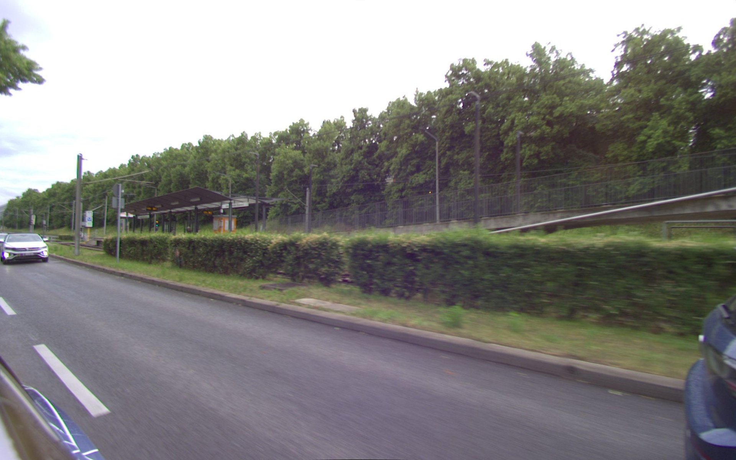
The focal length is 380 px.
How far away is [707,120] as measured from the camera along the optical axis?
27.9 m

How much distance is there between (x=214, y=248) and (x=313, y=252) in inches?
196

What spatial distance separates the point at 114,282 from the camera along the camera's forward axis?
1173 centimetres

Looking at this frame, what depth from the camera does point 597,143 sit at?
3911 centimetres

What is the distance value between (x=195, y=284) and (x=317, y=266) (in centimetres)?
327

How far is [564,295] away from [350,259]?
4.37 meters

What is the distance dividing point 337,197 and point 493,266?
147ft

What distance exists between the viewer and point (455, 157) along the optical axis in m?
38.9

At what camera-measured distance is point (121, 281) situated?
11708 millimetres

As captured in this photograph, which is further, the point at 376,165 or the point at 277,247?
the point at 376,165

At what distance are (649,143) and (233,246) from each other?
97.5ft

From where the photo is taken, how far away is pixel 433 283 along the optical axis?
7.43 meters

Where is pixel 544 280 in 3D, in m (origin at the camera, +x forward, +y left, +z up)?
(5.98, -2.86, -0.78)

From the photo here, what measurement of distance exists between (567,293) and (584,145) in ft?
132

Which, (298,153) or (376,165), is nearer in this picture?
(376,165)

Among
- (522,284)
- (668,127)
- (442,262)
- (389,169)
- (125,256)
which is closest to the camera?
(522,284)

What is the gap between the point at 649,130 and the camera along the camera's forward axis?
27930 millimetres

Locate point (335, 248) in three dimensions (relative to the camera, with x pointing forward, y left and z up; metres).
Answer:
(9.47, 0.67, -0.49)

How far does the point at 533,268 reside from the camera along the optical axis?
6.06m

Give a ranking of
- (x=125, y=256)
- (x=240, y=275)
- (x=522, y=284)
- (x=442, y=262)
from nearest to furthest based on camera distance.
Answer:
(x=522, y=284), (x=442, y=262), (x=240, y=275), (x=125, y=256)

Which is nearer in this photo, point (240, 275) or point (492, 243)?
point (492, 243)

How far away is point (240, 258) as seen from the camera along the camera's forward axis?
39.8 ft

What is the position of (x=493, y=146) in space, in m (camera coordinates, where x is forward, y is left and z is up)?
(37.00, -12.65, 7.77)
